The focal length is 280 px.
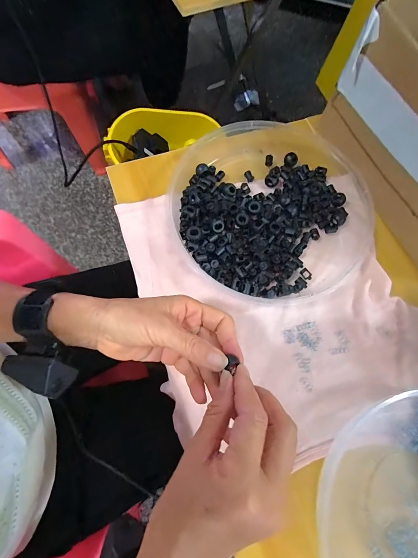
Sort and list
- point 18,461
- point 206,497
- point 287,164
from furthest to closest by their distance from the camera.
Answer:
point 287,164, point 18,461, point 206,497

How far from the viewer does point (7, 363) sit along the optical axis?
10.34 inches

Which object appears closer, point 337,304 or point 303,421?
point 303,421

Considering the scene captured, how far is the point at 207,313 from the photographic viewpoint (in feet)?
0.834

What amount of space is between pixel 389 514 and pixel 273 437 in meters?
0.198

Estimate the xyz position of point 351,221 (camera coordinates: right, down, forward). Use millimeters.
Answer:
(180, -72, 349)

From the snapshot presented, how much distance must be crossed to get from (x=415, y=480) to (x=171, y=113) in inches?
26.68

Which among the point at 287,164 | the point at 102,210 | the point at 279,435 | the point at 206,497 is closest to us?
the point at 206,497

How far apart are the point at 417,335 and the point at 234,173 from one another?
0.977 feet

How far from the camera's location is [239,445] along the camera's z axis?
16.7 cm

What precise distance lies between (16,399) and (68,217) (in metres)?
0.726

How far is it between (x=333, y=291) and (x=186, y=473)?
0.242m

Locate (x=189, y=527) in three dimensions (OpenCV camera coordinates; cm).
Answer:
(-1.1, 14.2, 15.8)

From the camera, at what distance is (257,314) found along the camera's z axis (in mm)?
314

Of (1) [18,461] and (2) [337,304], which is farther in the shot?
(2) [337,304]

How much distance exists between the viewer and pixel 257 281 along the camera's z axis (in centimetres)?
31.0

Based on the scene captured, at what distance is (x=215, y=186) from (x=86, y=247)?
638mm

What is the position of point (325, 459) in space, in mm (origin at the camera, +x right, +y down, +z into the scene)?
(116, 178, 274)

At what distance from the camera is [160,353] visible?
26.0cm

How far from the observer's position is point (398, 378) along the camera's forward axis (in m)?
0.304

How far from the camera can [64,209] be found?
895mm

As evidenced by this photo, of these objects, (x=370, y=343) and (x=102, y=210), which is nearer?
(x=370, y=343)

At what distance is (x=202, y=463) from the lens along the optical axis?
0.179 metres
